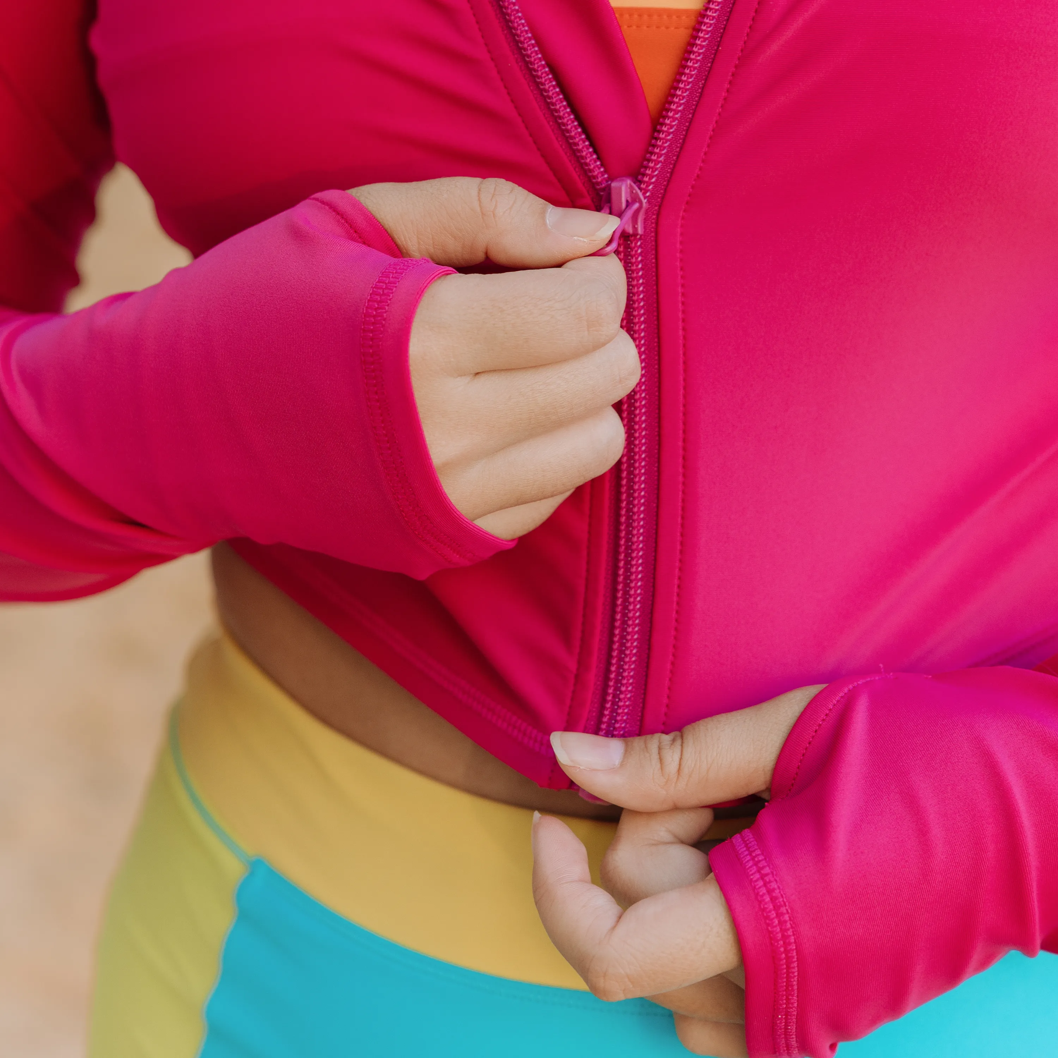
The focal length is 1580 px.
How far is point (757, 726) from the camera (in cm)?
42.6
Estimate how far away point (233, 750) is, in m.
0.514
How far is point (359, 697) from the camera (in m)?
0.489
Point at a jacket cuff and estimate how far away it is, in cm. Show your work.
Pixel: (399, 403)
Endpoints: (348, 194), (443, 568)
Apparent span = √((443 − 348)² + (568 − 194)²) = 386 px
Physical span ≈ 9.6 cm
Distance = focal length × physical span / apparent span = 1580 × 9.6 / 386 = 39.3 cm
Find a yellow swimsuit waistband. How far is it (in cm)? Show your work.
Pixel: (366, 824)
Endpoints: (179, 704), (582, 983)
Apparent span = √((582 − 179)² + (983 − 704)²) = 490 px
Physical span ≈ 15.0 cm
Distance = focal length × physical span / apparent span = 1580 × 15.0 / 490 = 48.4 cm
